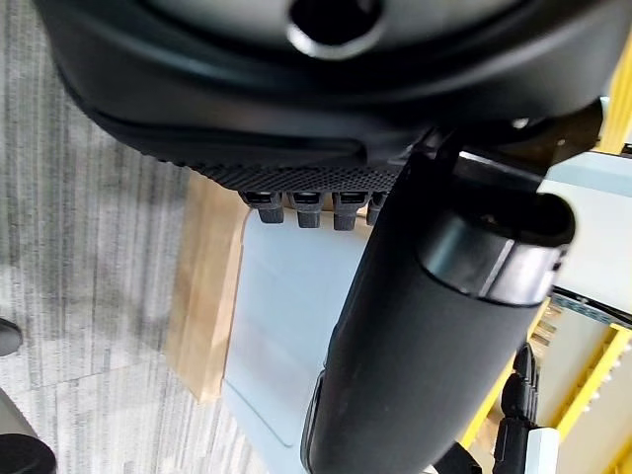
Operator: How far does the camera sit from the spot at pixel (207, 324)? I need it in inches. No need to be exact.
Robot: 22 inches.
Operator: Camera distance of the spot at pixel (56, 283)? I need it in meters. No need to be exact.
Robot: 0.48 meters.
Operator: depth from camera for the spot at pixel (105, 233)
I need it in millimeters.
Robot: 504 millimeters.
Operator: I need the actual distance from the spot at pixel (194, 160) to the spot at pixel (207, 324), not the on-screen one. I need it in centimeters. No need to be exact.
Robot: 54 centimeters.
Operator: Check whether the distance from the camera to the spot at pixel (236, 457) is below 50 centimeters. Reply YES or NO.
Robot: NO.
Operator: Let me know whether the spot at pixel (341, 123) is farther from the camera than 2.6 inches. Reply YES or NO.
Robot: NO.
